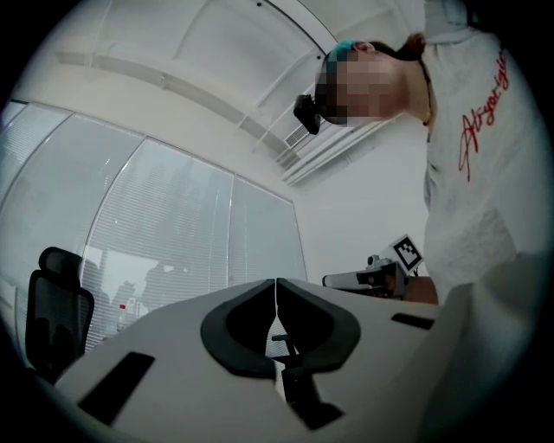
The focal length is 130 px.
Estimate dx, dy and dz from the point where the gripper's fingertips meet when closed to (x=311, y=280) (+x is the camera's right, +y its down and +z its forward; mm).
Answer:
(466, 792, 1558)

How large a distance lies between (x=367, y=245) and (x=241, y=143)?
2.311 metres

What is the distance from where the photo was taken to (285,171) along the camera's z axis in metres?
2.437

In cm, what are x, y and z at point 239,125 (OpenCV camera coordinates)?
(-60.8, -154.3, 181.4)

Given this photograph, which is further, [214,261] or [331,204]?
[331,204]

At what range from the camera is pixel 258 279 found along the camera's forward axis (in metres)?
1.193

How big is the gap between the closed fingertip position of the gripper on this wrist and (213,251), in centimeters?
107.0

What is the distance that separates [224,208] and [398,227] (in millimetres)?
1964

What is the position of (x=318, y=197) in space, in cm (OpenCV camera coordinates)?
(69.4, -36.6, 211.6)

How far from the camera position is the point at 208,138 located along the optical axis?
4.657 ft

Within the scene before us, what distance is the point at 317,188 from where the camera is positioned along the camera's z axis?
2189 millimetres

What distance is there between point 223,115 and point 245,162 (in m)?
1.021

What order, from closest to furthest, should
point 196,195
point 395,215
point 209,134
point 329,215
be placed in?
1. point 196,195
2. point 395,215
3. point 209,134
4. point 329,215

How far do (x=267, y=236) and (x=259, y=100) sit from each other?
2007 mm

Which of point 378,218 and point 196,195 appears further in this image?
point 378,218

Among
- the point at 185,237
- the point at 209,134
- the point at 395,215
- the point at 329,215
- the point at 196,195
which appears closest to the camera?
the point at 185,237

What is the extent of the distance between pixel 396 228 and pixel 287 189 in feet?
5.570

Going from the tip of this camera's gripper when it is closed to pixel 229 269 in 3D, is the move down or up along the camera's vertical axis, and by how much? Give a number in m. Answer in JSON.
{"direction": "down", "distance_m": 0.377}

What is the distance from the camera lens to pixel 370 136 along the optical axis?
1.677 meters

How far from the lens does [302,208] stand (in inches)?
90.75

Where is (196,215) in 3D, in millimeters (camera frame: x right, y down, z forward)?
(-688, -38, 1026)

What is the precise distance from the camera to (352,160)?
1833 millimetres

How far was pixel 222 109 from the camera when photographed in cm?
164.9

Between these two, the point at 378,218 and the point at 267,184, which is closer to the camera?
the point at 378,218

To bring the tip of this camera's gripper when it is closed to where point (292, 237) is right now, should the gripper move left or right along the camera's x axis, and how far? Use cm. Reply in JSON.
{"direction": "right", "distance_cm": 20.9}

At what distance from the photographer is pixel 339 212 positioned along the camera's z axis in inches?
70.37

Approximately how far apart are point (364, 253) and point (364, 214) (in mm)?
519
